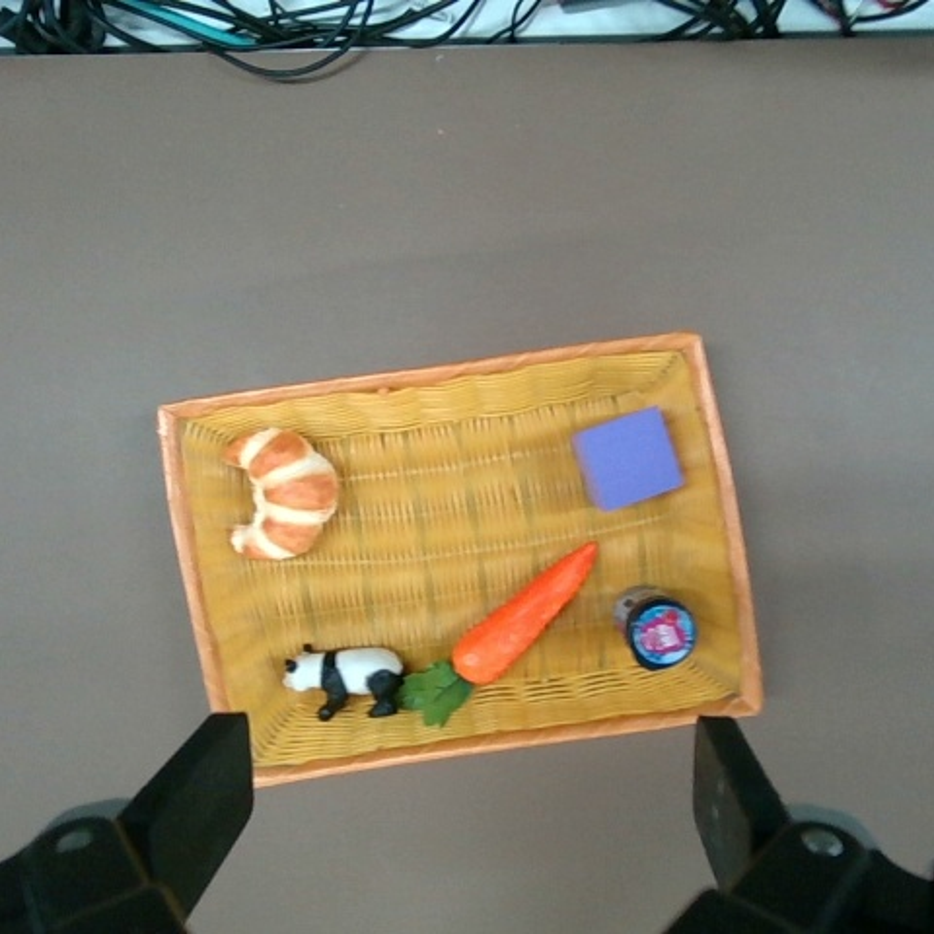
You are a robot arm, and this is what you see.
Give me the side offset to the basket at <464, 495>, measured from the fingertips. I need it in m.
0.035 meters to the left
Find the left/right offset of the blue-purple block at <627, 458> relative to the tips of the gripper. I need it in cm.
8.7 centimeters to the right
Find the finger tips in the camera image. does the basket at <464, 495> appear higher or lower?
higher
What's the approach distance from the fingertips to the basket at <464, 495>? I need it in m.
0.440 meters
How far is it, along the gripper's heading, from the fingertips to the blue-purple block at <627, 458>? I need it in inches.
15.1 inches
